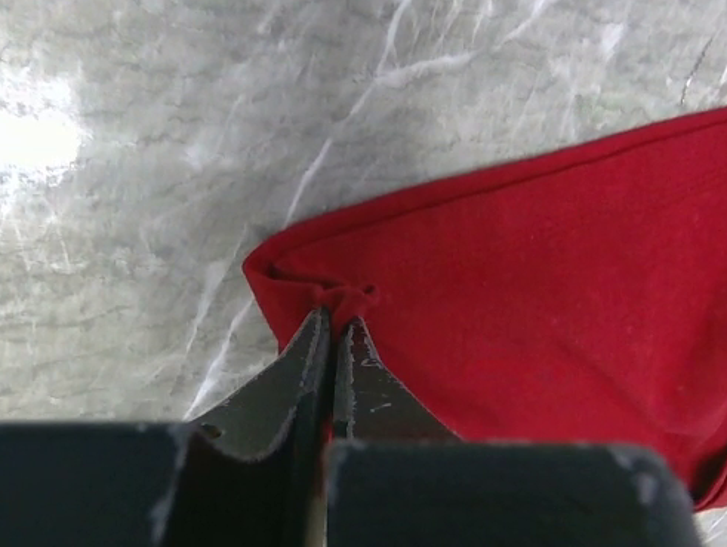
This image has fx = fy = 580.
Given pixel (225, 352) and pixel (27, 165), return the one closer to the camera. -> pixel (27, 165)
I need to know which of pixel (557, 343) and pixel (327, 177) is farther from the camera. -> pixel (557, 343)
Pixel (218, 374) is how far from the camera in m? -> 0.198
Estimate the true distance between pixel (333, 51) and pixel (218, 374). In m, please. -> 0.112
Compute the depth of pixel (333, 51) in camera coordinates. In m, please. -> 0.155
Could you work out the distance between pixel (517, 221) and pixel (327, 177) in m? -> 0.070
What depth would a depth sensor at the camera report for pixel (517, 221) in m? -> 0.200
